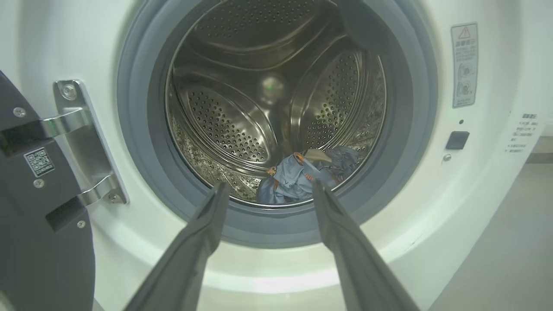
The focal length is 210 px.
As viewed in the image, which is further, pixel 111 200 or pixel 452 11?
pixel 111 200

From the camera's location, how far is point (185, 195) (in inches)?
9.93

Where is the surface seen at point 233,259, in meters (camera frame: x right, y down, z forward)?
(-0.061, 0.156, 0.299)

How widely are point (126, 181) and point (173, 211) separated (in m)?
0.063

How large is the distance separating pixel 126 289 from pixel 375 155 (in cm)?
39.9

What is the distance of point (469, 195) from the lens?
24.4 cm

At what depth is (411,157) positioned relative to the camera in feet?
0.758

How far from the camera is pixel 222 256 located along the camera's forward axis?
11.62 inches

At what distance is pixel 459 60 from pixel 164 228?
0.369 metres

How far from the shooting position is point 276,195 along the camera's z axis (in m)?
0.405

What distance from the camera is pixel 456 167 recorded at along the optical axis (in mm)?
242

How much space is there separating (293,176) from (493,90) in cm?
28.3

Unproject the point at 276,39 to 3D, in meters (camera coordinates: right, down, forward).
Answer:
(0.000, -0.236, 0.446)

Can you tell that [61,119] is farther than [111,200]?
No

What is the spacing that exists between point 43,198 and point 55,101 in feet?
0.287

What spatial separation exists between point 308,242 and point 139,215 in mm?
221

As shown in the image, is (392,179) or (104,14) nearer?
(104,14)

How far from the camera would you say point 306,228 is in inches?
11.36

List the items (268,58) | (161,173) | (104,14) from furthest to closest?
(268,58), (161,173), (104,14)

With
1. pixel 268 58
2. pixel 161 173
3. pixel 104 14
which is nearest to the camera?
pixel 104 14

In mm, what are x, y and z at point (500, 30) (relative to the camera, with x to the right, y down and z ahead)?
(197, -107, 171)

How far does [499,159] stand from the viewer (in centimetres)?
22.1

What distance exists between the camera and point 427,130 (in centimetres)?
21.7
